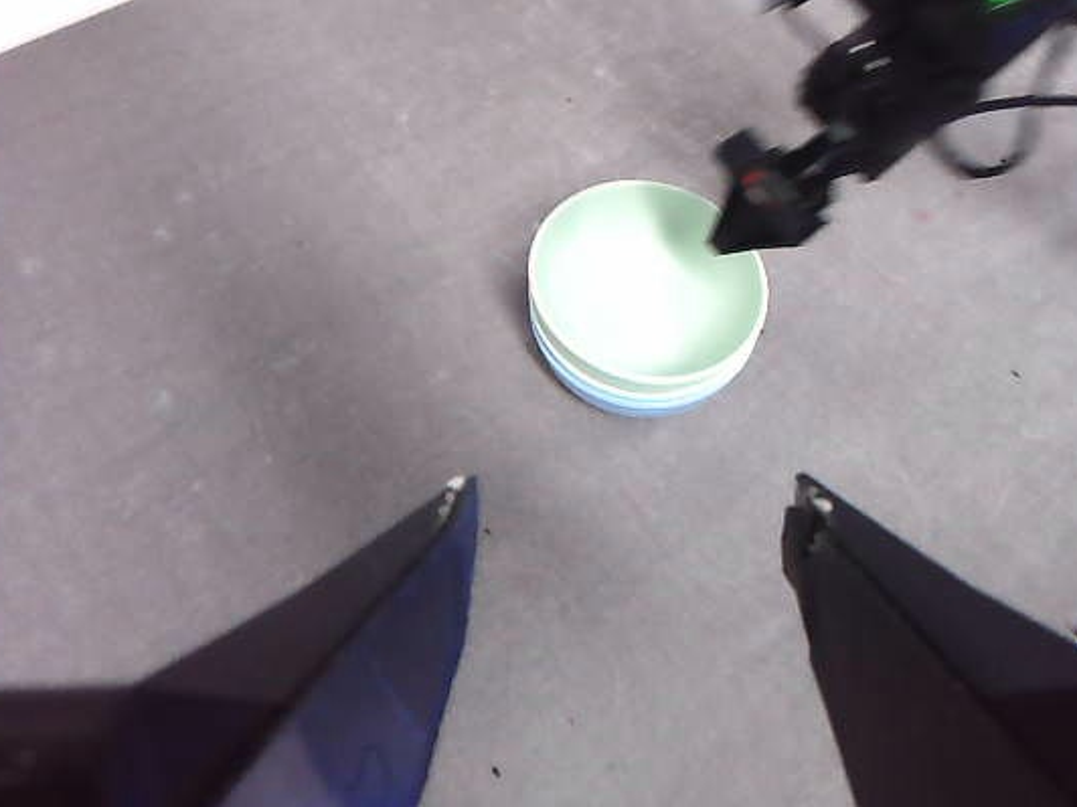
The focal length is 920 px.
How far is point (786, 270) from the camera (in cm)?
63.1
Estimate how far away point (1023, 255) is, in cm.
65.4
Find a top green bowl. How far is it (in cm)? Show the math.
Position in the image: (630, 286)
Edges: (570, 198), (719, 369)
Size in the image = √((719 - 570)² + (369 - 198)²) = 227 px
Actual size ≈ 13.3 cm
Distance from the camera = focal length · actual size / size in the image = 920 · 13.3 / 227 = 53.9 cm
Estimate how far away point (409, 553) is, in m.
0.104
